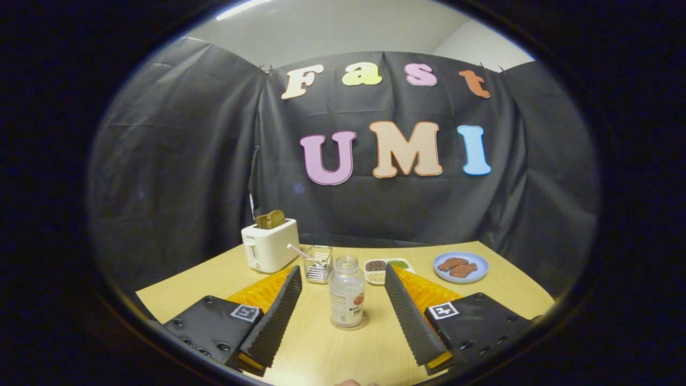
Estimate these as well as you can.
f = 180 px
- I'm trying to figure out if the spot at (382, 301) or the spot at (415, 271) is closer to the camera. Which?
1: the spot at (382, 301) 2: the spot at (415, 271)
- 1
- I'm trying to figure out if the spot at (285, 171) or the spot at (414, 173) is closer to the camera. Which?
1: the spot at (285, 171) 2: the spot at (414, 173)
- 2
- I'm trying to figure out if the spot at (350, 327) or the spot at (236, 204) is closer to the camera. Which?
1: the spot at (236, 204) 2: the spot at (350, 327)
- 2
- how far is it the spot at (236, 204) to the spot at (285, 171)
1: 0.36 meters 2: 0.08 meters 3: 0.22 meters 4: 0.13 meters
- 1
- What depth would a depth sensor at the camera report for the spot at (373, 109)?
1: 1.55 meters 2: 0.78 meters
- 2
